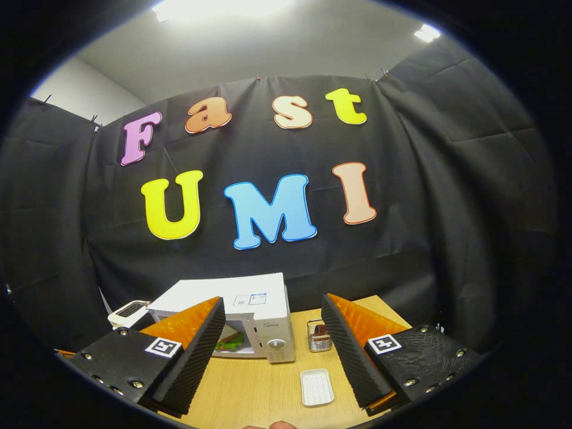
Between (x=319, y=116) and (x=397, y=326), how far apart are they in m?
0.94

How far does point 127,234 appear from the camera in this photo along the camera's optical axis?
65.6 cm

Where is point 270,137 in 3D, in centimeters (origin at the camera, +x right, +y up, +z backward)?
(-6.3, 37.7, -75.9)

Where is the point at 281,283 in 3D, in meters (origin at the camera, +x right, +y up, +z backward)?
(-0.011, -0.236, -0.539)

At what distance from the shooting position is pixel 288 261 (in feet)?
2.44

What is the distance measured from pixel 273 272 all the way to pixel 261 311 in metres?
0.35

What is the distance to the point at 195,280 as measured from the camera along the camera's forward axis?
0.61 meters

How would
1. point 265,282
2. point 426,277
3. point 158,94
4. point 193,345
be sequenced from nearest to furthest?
point 193,345 → point 265,282 → point 426,277 → point 158,94

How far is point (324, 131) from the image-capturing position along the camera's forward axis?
79.0 cm

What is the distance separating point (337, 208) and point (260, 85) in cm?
82.0

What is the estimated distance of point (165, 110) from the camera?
709 mm

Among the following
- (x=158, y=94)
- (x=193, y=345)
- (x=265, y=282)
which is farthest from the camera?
(x=158, y=94)

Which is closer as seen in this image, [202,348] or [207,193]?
[202,348]

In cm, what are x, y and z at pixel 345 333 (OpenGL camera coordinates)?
(3.8, -8.1, -8.9)

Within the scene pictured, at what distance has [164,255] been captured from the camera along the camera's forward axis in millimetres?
683

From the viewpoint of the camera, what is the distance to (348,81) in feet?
2.71

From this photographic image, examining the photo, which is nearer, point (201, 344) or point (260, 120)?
point (201, 344)

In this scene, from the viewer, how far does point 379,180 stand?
2.612 ft

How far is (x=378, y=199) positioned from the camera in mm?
790

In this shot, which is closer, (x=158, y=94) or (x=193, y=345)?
(x=193, y=345)

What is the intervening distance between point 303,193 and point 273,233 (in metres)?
0.22

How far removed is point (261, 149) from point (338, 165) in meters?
0.33

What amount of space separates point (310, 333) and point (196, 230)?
60.7 centimetres
